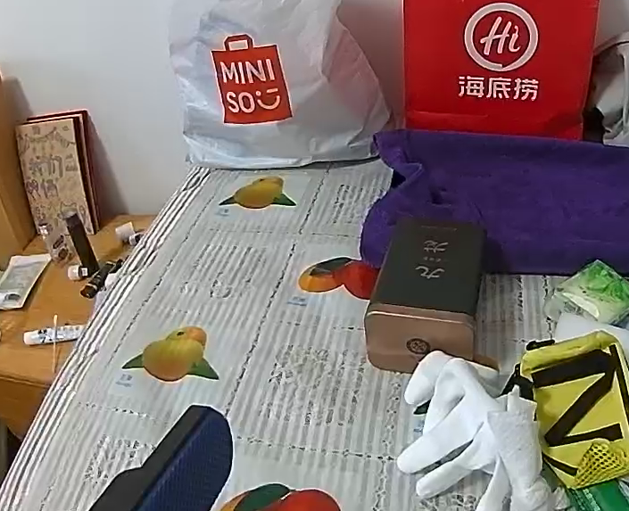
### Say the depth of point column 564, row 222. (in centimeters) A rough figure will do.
Approx. 53 cm.

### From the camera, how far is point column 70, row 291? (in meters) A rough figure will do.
Approx. 0.82 m.

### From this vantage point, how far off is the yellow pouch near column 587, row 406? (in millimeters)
Approx. 321 mm.

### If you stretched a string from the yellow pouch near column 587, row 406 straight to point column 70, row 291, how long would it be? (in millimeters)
Approx. 764 mm.

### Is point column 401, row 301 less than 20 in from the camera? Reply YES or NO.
YES.

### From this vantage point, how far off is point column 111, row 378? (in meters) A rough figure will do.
Approx. 0.44 m.

